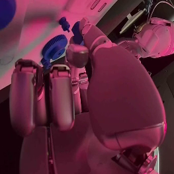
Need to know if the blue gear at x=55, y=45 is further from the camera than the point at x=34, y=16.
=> yes
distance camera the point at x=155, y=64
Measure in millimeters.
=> The point at x=155, y=64 sits about 2302mm away.
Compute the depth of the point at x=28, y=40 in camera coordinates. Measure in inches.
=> 4.1in from the camera.
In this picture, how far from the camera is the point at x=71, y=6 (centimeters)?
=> 10.1cm.
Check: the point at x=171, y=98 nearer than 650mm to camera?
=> no
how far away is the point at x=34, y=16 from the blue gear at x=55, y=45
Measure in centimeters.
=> Looks like 8.1cm.
